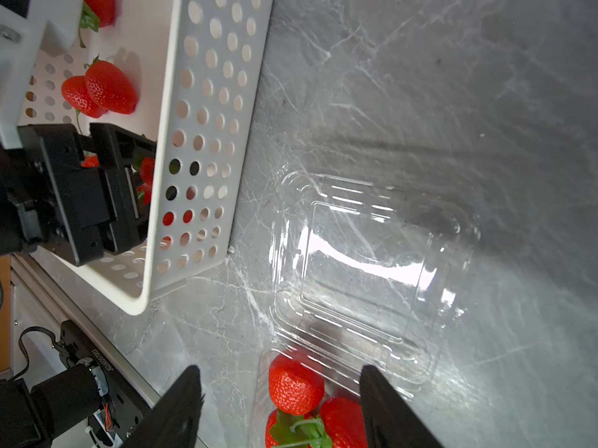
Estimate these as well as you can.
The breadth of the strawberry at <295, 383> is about 3.6 centimeters.
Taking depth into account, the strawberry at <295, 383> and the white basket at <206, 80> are 18.0 centimeters apart.
